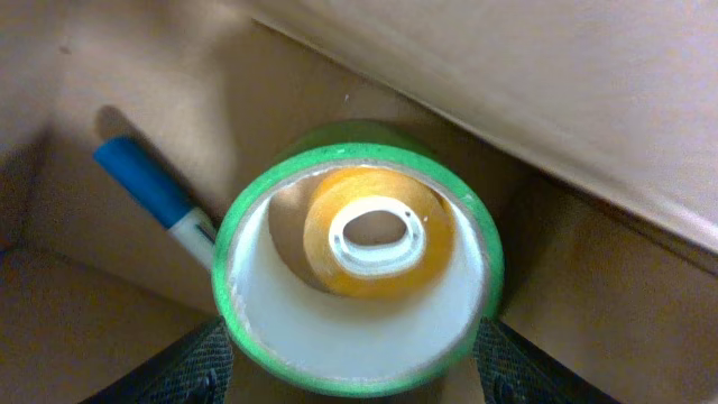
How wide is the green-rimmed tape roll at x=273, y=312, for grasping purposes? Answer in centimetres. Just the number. 8.9
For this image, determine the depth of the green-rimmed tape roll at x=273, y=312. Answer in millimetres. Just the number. 138
